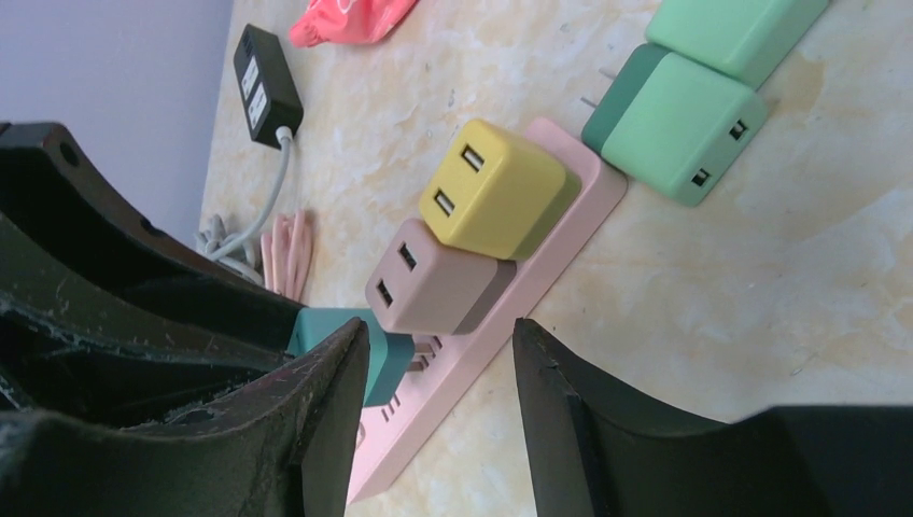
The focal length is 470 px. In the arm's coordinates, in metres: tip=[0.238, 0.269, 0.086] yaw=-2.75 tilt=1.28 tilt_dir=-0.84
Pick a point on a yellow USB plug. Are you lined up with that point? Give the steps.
Yellow USB plug: pixel (502, 191)
Spot straight below the gripper: (574, 340)
Offset right in the picture ≈ 0.019 m (measured parallel to the ground, though from here the point appears left of the landing spot)
Offset up in the picture ≈ 0.042 m
Picture right, in the arm's axes = (cos(yaw), sin(yaw)) = (cos(-2.75), sin(-2.75)) = (-0.924, -0.382)
Picture up, in the arm's axes = (-sin(yaw), cos(yaw)) = (0.382, -0.924)
Move = offset right × picture right + offset up × picture up = 0.019 × (-0.924, -0.382) + 0.042 × (0.382, -0.924) = (-0.002, -0.046) m
Goal = tip + move = (0.238, 0.269) + (-0.002, -0.046) = (0.236, 0.223) m
Length of the move = √((-0.002)² + (-0.046)²) = 0.046 m
Lined up (within 0.02 m)? 0.046 ≥ 0.02, so no
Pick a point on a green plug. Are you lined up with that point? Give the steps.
Green plug: pixel (736, 35)
Spot straight below the gripper: (574, 340)
Offset right in the picture ≈ 0.083 m
Offset up in the picture ≈ 0.085 m
Picture right, in the arm's axes = (cos(yaw), sin(yaw)) = (cos(-2.75), sin(-2.75)) = (-0.924, -0.382)
Picture up, in the arm's axes = (-sin(yaw), cos(yaw)) = (0.382, -0.924)
Move = offset right × picture right + offset up × picture up = 0.083 × (-0.924, -0.382) + 0.085 × (0.382, -0.924) = (-0.044, -0.110) m
Goal = tip + move = (0.238, 0.269) + (-0.044, -0.110) = (0.194, 0.159) m
Length of the move = √((-0.044)² + (-0.110)²) = 0.118 m
Lined up (within 0.02 m)? 0.118 ≥ 0.02, so no
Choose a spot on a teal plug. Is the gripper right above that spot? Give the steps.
Teal plug: pixel (676, 121)
Spot straight below the gripper: (574, 340)
Offset right in the picture ≈ 0.062 m
Offset up in the picture ≈ 0.064 m
Picture right, in the arm's axes = (cos(yaw), sin(yaw)) = (cos(-2.75), sin(-2.75)) = (-0.924, -0.382)
Picture up, in the arm's axes = (-sin(yaw), cos(yaw)) = (0.382, -0.924)
Move = offset right × picture right + offset up × picture up = 0.062 × (-0.924, -0.382) + 0.064 × (0.382, -0.924) = (-0.033, -0.083) m
Goal = tip + move = (0.238, 0.269) + (-0.033, -0.083) = (0.205, 0.186) m
Length of the move = √((-0.033)² + (-0.083)²) = 0.089 m
Lined up (within 0.02 m)? 0.089 ≥ 0.02, so no
